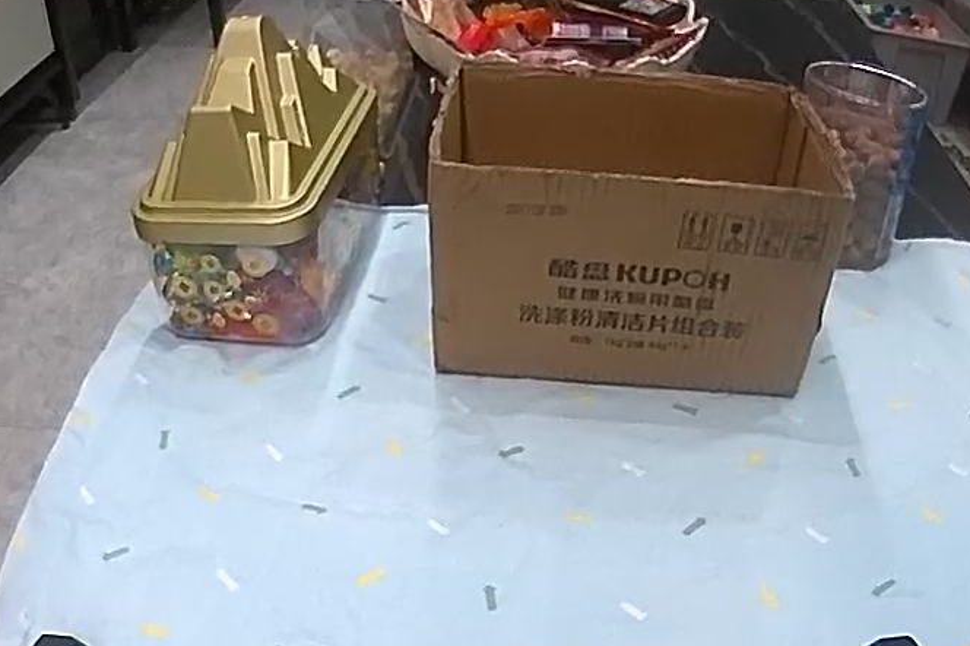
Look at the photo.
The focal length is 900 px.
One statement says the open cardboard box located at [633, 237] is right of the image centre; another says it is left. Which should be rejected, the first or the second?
the second
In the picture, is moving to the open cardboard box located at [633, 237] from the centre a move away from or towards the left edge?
away from
